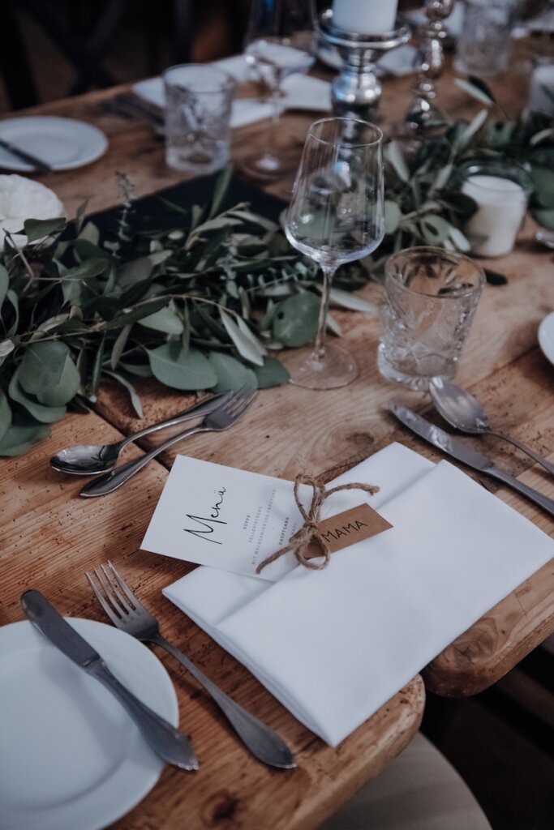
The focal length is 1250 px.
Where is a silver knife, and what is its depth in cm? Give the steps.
Location: (99, 670)
Edges: (23, 594), (195, 768)
Size in the image = sqrt((195 - 23)**2 + (768 - 594)**2) = 245 px
Actual size ~ 13.1 cm
Depth = focal length * actual size / size in the image = 1250 * 13.1 / 245 = 66.8 cm
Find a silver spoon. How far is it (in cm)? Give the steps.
Location: (111, 451)
Edges: (57, 470), (231, 393)
Size in the image = sqrt((231 - 57)**2 + (470 - 393)**2) = 190 px
Actual size ~ 12.4 cm
Depth = focal length * actual size / size in the image = 1250 * 12.4 / 190 = 81.6 cm
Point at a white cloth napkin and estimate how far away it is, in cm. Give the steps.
Location: (251, 106)
Edges: (133, 90), (329, 96)
Size in the image = sqrt((329 - 133)**2 + (96 - 90)**2) = 196 px
Actual size ~ 21.4 cm
Depth = focal length * actual size / size in the image = 1250 * 21.4 / 196 = 136.5 cm
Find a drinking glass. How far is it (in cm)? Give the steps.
Location: (335, 225)
Edges: (319, 387), (345, 117)
Size in the image = sqrt((345 - 319)**2 + (387 - 117)**2) = 271 px
Actual size ~ 18.6 cm
Depth = focal length * actual size / size in the image = 1250 * 18.6 / 271 = 85.8 cm
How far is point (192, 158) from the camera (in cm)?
119.0
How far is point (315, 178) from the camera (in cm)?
84.6
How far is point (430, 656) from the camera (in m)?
0.70
